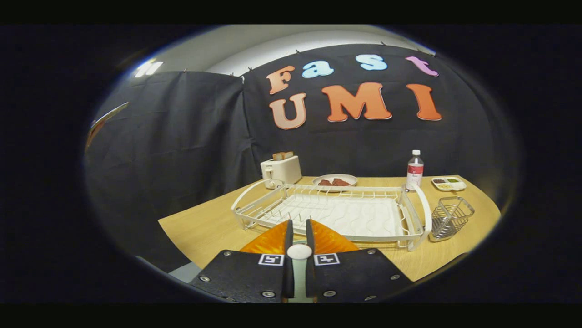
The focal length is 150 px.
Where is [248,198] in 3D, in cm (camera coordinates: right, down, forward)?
(-20.4, 14.7, 63.1)

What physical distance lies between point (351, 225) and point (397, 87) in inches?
33.74

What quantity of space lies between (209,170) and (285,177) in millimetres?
747

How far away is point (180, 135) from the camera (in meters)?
0.879

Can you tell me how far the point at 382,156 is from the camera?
737 millimetres

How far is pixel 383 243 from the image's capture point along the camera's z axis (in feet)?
0.787

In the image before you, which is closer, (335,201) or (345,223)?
(345,223)

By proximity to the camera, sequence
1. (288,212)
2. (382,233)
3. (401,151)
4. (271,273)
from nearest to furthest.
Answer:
(271,273) → (382,233) → (288,212) → (401,151)

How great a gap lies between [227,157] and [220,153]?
2.96 inches

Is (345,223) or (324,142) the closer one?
(345,223)

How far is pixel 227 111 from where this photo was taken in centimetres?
116.2

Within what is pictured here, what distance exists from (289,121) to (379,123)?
0.605 m

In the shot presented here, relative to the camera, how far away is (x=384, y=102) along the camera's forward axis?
25.30 inches

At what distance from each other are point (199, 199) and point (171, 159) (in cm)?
43.1

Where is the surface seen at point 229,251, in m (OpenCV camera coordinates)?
(-0.039, 0.056, 0.071)

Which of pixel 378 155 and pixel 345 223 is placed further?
pixel 378 155

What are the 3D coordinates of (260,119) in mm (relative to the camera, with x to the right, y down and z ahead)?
(-274, -478, 1149)

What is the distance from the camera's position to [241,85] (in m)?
1.230

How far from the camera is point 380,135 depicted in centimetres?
71.4

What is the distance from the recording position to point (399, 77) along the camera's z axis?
20.44 inches

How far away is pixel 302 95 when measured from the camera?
0.905 m

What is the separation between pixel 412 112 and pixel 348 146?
46.8 centimetres

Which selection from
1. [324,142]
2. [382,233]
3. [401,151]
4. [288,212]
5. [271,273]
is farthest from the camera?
[324,142]
